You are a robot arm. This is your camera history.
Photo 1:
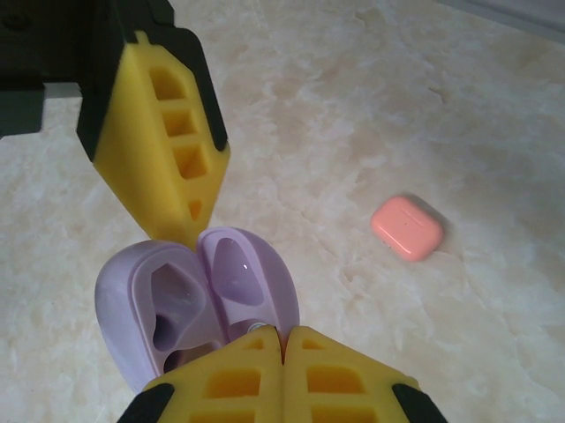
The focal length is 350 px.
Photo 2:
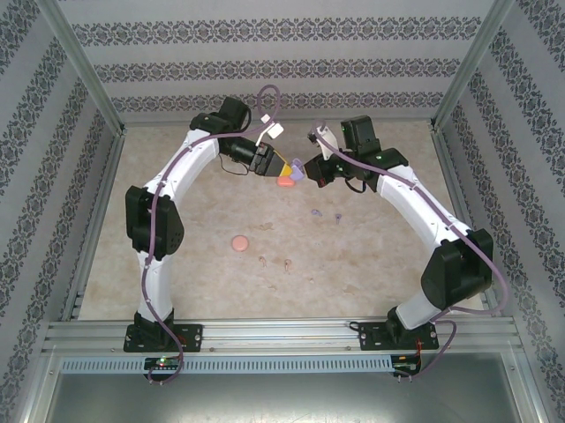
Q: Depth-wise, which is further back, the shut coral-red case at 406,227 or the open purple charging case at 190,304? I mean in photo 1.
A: The shut coral-red case is further away.
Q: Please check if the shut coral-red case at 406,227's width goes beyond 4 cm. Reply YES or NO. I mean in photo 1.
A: YES
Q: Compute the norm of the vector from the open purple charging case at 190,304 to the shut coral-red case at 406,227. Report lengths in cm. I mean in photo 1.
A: Close to 25.4 cm.
